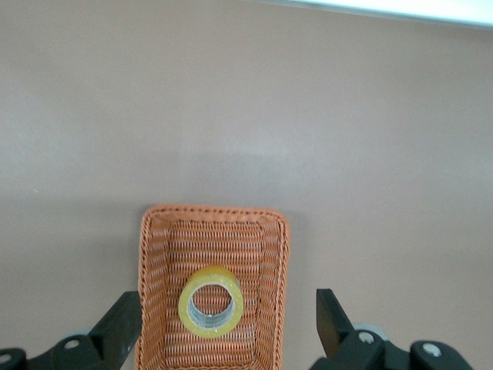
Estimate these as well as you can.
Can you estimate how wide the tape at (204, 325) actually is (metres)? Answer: 0.108 metres
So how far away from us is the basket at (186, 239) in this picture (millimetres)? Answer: 541 millimetres
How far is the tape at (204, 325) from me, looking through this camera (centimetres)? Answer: 51.8 centimetres
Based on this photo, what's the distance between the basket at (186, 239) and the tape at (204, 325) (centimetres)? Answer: 15.3 centimetres
